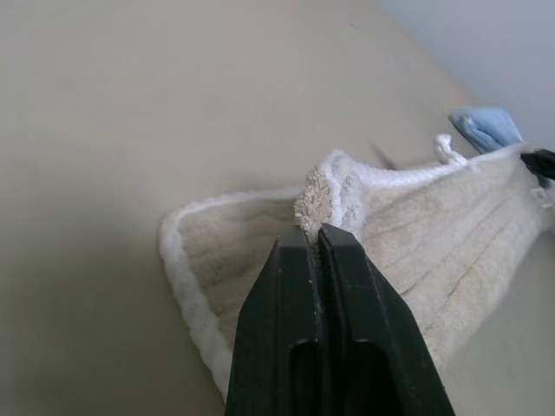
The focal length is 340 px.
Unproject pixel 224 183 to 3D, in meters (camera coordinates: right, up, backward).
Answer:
(-0.027, 0.014, -0.176)

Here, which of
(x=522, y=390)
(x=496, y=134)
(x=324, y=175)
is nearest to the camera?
(x=324, y=175)

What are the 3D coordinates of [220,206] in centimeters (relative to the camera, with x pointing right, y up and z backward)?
(-2.6, 0.2, -16.1)

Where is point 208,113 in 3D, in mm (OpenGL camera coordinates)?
(-42, 59, -211)

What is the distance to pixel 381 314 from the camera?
6.3 centimetres

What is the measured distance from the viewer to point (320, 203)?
10.3cm

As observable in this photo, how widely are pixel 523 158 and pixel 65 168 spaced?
0.419 m

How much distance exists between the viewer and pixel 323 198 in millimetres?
104

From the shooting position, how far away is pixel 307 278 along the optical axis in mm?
70

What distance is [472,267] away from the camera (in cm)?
20.5

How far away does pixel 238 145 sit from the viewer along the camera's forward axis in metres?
0.205

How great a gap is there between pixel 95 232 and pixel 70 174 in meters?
0.030

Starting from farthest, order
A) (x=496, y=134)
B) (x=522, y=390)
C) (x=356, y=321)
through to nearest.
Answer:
1. (x=496, y=134)
2. (x=522, y=390)
3. (x=356, y=321)

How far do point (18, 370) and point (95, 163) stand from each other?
84mm

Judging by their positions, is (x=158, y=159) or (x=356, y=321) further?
(x=158, y=159)

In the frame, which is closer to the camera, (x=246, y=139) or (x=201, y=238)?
(x=201, y=238)

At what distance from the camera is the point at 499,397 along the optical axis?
0.627 ft

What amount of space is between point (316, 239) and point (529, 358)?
23.2 cm

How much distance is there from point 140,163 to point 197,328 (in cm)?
8.2

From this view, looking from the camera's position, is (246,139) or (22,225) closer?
(22,225)

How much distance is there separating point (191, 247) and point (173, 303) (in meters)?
0.025

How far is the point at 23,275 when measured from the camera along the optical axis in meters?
0.109

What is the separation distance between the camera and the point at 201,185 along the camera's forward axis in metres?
0.167
